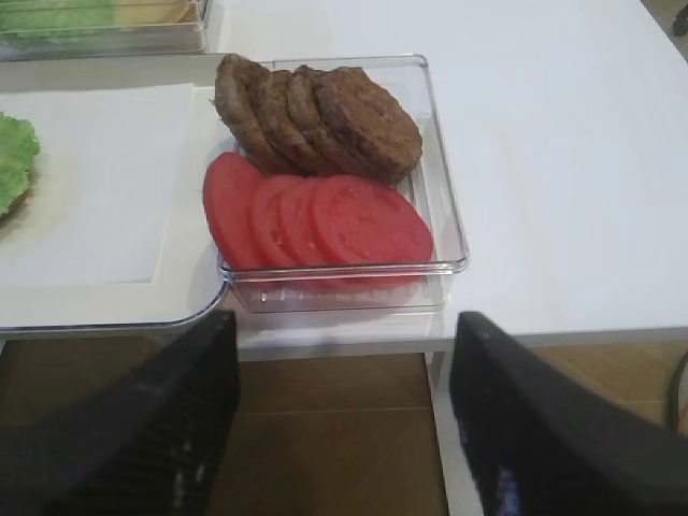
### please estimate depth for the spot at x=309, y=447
1077 millimeters

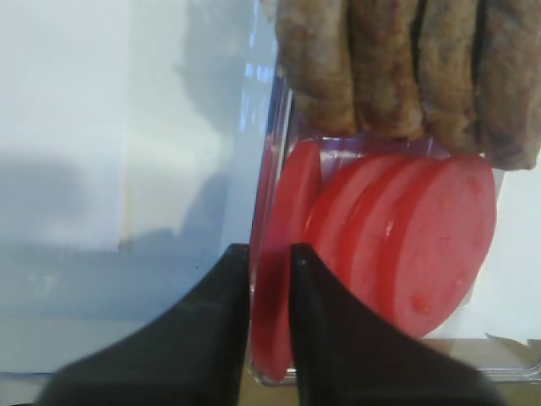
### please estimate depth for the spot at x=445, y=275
182 millimeters

